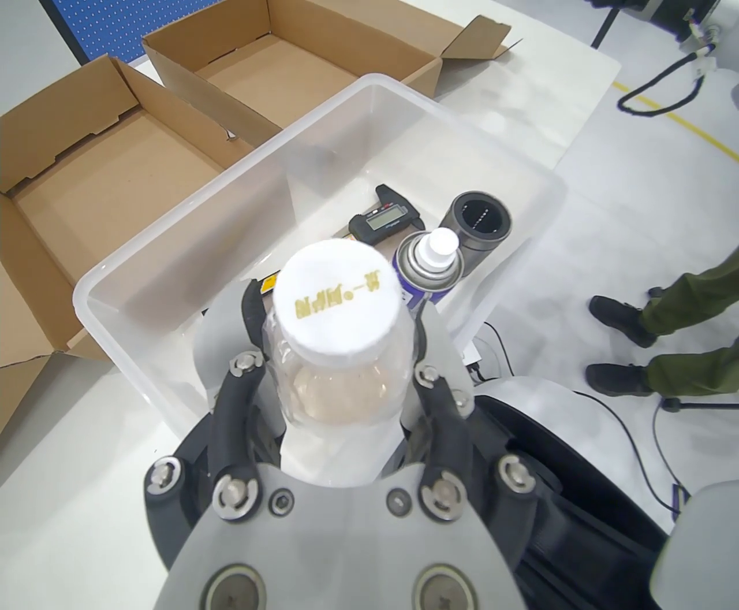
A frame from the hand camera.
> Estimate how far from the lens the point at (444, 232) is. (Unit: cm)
15.5
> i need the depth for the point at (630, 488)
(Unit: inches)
20.7
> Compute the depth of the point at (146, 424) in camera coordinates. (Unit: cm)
22.0
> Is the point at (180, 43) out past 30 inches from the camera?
No
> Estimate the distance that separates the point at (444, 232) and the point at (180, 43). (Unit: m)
0.478
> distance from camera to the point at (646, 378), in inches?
33.8
